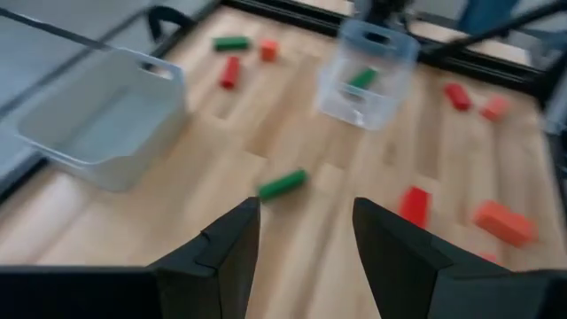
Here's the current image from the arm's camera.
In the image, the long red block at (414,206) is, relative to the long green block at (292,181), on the right.
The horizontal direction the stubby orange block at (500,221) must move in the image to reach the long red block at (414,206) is left.
